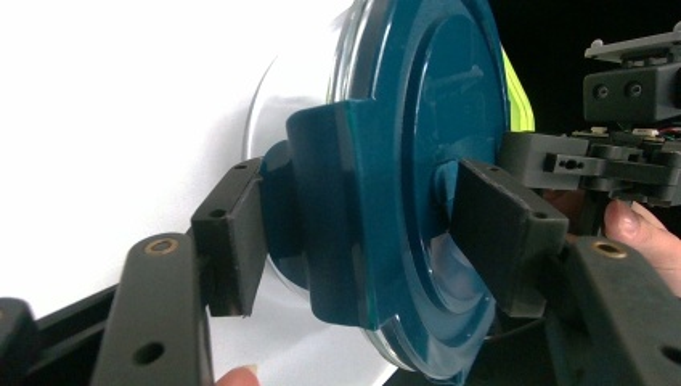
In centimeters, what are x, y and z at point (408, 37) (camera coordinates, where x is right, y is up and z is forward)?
(1.8, 4.2, 9.4)

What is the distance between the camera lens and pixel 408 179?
98mm

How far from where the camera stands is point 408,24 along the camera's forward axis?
9.3cm

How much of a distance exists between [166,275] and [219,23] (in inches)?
5.52

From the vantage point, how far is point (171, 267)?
6.6 cm

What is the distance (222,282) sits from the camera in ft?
0.264

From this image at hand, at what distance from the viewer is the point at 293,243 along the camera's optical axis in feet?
0.334

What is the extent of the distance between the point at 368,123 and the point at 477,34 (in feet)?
0.334

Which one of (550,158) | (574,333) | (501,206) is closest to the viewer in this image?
(574,333)

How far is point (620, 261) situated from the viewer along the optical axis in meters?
0.064

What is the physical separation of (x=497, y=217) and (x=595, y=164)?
0.342 feet

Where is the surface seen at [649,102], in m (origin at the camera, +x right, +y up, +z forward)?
(0.177, 0.052, 0.198)

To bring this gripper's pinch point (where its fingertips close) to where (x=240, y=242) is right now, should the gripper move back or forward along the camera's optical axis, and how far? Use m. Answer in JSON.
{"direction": "back", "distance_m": 0.027}

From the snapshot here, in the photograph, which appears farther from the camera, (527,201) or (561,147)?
(561,147)

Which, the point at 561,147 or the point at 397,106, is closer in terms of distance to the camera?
the point at 397,106

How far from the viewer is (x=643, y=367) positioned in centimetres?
4.5

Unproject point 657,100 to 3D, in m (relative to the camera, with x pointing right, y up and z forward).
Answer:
(0.178, 0.052, 0.194)

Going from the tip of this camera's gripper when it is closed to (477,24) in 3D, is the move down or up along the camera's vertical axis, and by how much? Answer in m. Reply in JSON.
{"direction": "up", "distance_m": 0.071}

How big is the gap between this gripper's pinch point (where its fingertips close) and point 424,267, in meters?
0.036

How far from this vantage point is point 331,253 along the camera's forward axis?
0.297 ft

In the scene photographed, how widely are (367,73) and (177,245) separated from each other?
0.194ft

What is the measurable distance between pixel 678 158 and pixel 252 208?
0.184 m

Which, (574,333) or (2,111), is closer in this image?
(574,333)

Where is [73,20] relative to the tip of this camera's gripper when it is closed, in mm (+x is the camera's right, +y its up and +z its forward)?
(-96, 54, 10)

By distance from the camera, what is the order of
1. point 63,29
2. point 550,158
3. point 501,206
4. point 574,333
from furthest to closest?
point 550,158 > point 63,29 > point 501,206 > point 574,333

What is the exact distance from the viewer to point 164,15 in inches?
5.62
